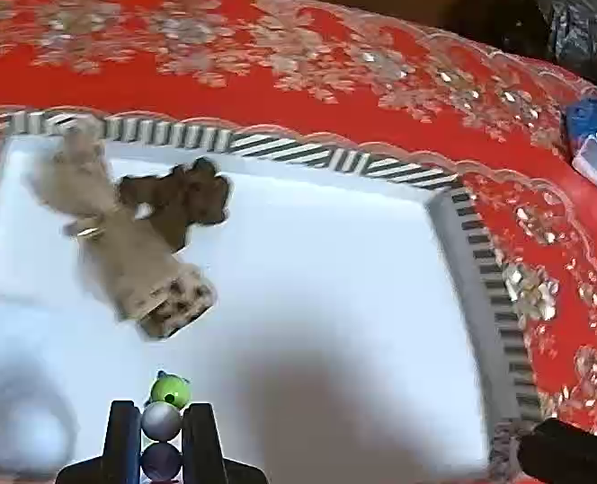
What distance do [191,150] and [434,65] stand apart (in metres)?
0.382

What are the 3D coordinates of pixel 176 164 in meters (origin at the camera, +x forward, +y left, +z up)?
(0.361, 0.080, 0.052)

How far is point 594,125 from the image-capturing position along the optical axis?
0.607m

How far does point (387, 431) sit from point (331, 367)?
5.0 centimetres

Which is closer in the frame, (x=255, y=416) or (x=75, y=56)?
(x=255, y=416)

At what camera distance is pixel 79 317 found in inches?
10.88

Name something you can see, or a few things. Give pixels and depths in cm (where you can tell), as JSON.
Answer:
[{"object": "multicoloured bead bracelet", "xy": [161, 462]}, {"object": "striped tray", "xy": [477, 242], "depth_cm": 39.1}]

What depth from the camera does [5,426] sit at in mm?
196

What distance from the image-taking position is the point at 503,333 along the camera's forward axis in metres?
0.352

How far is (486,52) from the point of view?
2.353 feet

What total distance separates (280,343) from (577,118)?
55.3 cm

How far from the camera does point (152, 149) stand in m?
0.350

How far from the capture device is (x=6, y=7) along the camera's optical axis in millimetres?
436

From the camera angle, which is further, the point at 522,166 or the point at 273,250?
the point at 522,166

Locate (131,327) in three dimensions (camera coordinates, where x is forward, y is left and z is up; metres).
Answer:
(0.284, 0.088, -0.046)

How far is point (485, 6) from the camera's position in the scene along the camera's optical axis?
40.08 inches

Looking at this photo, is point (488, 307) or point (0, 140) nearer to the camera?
point (0, 140)

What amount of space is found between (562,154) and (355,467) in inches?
19.43
